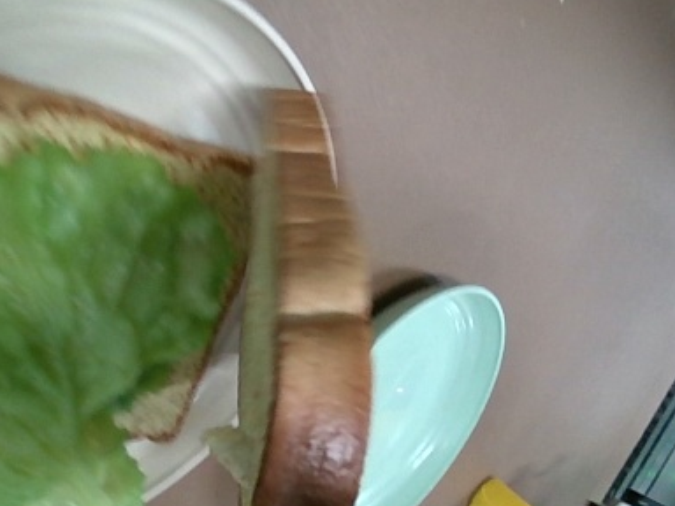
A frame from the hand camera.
Depth of the held slice @ column 306, row 385 from the viewer, in cm? Roughly is fine. Number only.
10
Tell me which of the lettuce @ column 14, row 280 and the spot at pixel column 313, row 369 sits nearer to the lens.
spot at pixel column 313, row 369
Find the depth of the spot at pixel column 255, row 445. In cm, please. Roughly is fine. Number only.
13
Tell me: the spot at pixel column 220, row 69 or the spot at pixel column 631, row 78, which is nearer the camera?
spot at pixel column 220, row 69
What distance separates the spot at pixel column 535, row 297 from the camera, in cm? Roughly is fine. Number only.
55
Please compute the straight-line distance between the lettuce @ column 14, row 280 and the spot at pixel column 535, row 297. In cm, please. Roughly is fine. Number only.
45
Which lies at the greater depth: the spot at pixel column 614, row 151 or the spot at pixel column 108, row 431?
spot at pixel column 614, row 151
